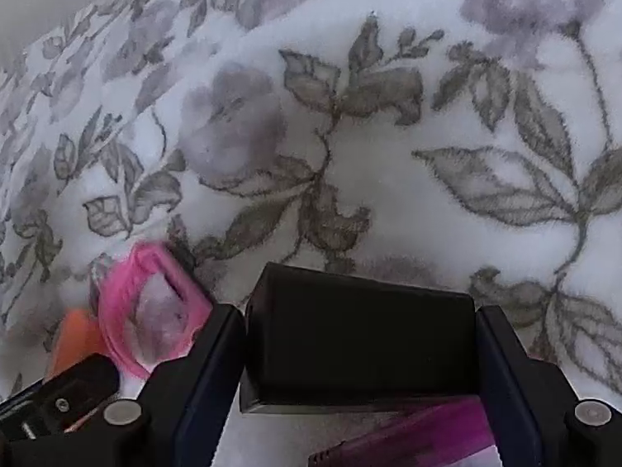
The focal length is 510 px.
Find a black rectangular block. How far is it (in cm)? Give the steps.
Pixel: (359, 351)
Opposite edges: (362, 405), (363, 278)
Apparent size = sqrt((363 - 362)^2 + (405 - 278)^2) = 127 px
Physical size ≈ 2.8 cm
Depth = focal length * physical size / apparent size = 510 * 2.8 / 127 = 11.2 cm
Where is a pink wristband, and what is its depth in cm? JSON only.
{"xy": [149, 318], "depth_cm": 21.7}
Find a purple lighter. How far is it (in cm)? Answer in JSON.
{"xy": [398, 450], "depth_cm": 13.7}
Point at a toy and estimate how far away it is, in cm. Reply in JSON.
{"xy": [76, 339], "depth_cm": 18.5}
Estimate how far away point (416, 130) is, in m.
0.190
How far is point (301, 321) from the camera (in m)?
0.102
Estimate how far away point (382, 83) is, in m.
0.205
